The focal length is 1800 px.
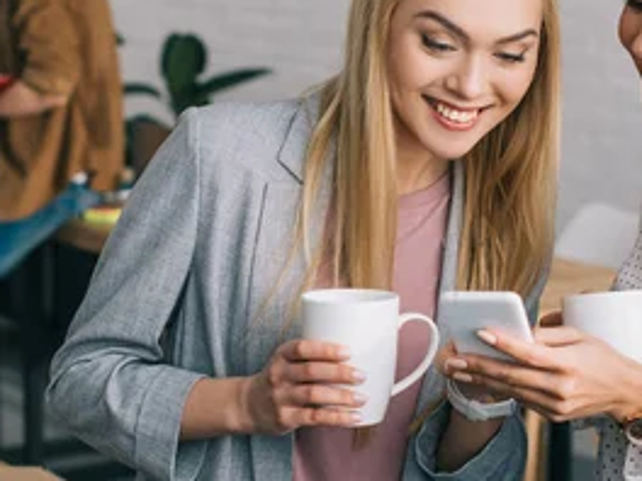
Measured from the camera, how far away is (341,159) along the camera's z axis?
4.97 ft

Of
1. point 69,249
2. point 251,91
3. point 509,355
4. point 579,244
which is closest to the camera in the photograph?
point 509,355

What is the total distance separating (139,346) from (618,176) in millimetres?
3248

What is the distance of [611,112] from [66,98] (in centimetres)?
138

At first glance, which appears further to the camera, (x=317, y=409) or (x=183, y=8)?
(x=183, y=8)

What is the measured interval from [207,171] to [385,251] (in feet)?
0.54

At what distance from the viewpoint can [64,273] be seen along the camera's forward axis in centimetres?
485

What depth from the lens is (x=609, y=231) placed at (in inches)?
160

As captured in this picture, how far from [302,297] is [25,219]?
3.05 metres

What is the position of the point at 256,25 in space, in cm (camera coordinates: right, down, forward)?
(-21, -70, 586)

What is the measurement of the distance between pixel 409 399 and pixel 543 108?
11.0 inches

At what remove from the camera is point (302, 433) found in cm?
156

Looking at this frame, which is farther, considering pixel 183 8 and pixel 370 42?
pixel 183 8

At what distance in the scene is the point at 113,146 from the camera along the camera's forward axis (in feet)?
14.5

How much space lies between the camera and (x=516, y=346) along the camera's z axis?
1.35 m

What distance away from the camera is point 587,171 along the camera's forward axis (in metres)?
4.74

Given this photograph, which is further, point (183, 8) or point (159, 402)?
point (183, 8)

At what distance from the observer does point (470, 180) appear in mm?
1600

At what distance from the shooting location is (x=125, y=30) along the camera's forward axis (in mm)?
6626

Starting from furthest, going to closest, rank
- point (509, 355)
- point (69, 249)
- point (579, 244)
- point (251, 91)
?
point (251, 91) → point (69, 249) → point (579, 244) → point (509, 355)

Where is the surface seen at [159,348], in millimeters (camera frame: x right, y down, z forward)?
(-138, 92, 1531)

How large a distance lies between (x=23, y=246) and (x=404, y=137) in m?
2.93

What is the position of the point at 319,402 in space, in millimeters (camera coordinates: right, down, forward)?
(-1, 123, 1375)
